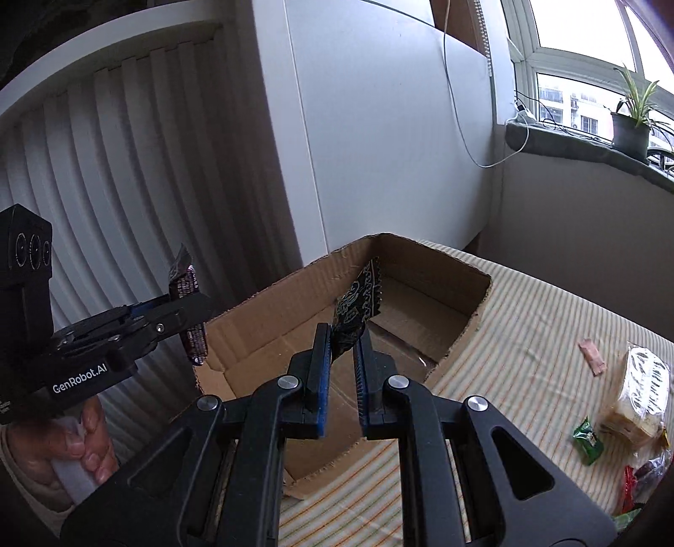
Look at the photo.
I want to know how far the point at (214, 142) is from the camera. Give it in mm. Approx. 282 mm.
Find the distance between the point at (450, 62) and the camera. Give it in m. Approx. 0.346 m.
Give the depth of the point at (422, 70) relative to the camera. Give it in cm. Approx. 30.8 cm.
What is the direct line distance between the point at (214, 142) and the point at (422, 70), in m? Approx. 0.330 m.
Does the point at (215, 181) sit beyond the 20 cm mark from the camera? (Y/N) Y.
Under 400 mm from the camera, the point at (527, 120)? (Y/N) N.
